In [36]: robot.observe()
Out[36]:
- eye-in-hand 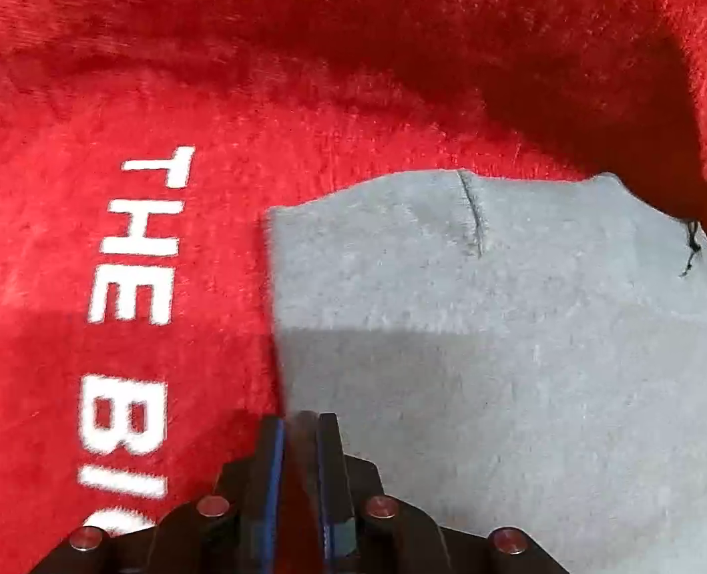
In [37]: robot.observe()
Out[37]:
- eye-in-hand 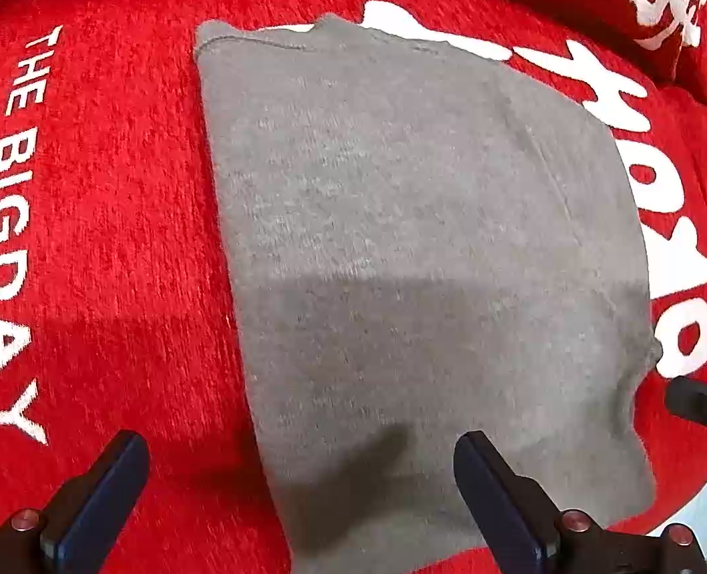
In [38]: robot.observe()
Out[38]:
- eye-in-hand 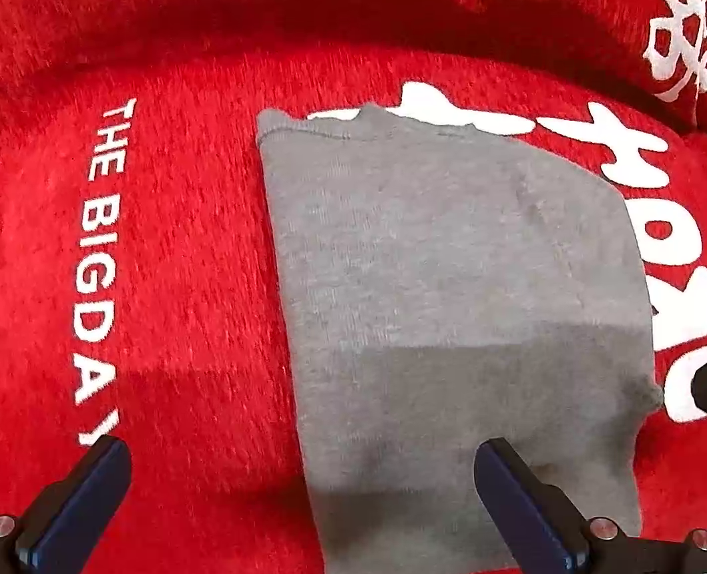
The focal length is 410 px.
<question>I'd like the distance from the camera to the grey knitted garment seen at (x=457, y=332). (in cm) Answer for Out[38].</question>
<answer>20.0</answer>
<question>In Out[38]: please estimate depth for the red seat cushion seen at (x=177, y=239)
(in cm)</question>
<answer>25.7</answer>
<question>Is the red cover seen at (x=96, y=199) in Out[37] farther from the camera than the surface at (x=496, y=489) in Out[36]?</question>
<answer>yes</answer>
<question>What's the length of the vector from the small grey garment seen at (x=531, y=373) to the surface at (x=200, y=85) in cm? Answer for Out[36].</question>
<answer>22.1</answer>
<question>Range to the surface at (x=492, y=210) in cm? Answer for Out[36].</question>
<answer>19.9</answer>
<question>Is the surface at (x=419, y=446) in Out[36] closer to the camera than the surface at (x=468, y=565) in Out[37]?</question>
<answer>yes</answer>
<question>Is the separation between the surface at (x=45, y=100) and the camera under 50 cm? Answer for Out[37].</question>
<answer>yes</answer>
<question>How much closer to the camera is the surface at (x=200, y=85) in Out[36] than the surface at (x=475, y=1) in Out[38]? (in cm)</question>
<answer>7.3</answer>
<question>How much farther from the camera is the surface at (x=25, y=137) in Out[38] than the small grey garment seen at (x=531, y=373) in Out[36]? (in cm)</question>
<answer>13.0</answer>
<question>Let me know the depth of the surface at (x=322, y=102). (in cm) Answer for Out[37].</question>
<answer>17.6</answer>
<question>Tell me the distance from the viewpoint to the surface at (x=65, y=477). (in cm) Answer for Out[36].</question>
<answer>12.4</answer>
